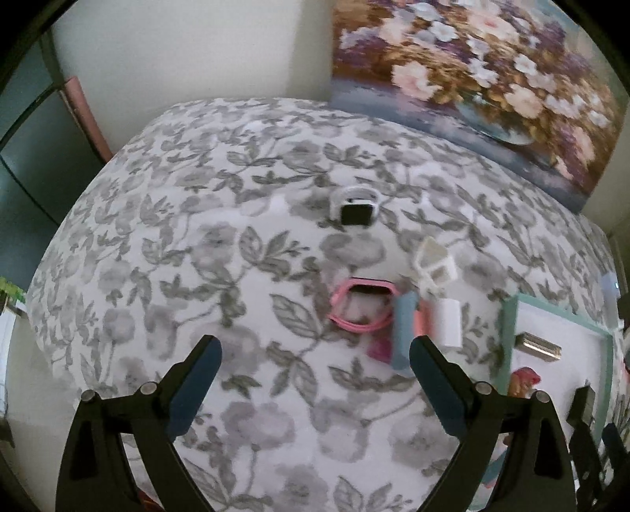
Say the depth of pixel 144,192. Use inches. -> 12.6 inches
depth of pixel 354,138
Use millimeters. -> 342 millimeters
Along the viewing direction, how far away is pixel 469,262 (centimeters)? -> 23.7 centimeters
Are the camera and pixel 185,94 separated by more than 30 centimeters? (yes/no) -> yes
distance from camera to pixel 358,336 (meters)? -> 0.211 meters
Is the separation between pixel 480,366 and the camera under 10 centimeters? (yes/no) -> no
